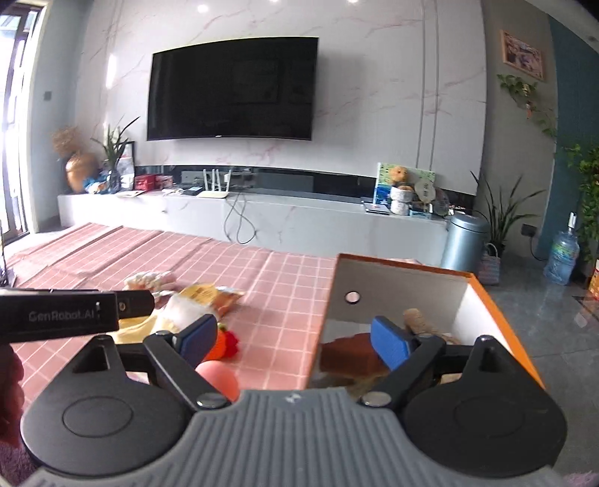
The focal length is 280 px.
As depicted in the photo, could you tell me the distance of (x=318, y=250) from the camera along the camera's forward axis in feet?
5.442

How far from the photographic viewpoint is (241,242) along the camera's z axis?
170.1 centimetres

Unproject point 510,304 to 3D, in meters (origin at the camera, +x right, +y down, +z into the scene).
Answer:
(1.222, 0.292, 1.236)

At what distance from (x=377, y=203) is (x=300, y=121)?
0.707m

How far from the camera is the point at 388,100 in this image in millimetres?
1498

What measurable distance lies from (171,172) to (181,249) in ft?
4.896

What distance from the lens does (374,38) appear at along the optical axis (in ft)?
4.411

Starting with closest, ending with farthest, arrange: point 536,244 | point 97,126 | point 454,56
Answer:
point 454,56, point 536,244, point 97,126

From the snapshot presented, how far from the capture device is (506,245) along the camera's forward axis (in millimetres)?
1714

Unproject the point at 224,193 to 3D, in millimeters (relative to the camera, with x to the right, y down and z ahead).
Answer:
(-457, -384, 1728)

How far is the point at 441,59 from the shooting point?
131.9 cm

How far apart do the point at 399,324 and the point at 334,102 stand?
1.556 meters

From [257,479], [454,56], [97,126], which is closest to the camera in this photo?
[257,479]

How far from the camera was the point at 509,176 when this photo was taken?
59.92 inches

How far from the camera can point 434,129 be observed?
1514 millimetres

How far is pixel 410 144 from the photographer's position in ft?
5.182

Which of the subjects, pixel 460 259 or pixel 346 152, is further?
pixel 346 152

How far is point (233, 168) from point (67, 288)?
1.514m

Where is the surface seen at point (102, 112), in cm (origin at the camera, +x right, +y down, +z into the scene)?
(-163.8, -119.2, 173.5)

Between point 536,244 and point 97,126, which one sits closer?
point 536,244

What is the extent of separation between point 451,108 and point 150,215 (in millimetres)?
2131

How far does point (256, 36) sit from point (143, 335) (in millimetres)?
1894

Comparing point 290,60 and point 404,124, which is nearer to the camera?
point 290,60
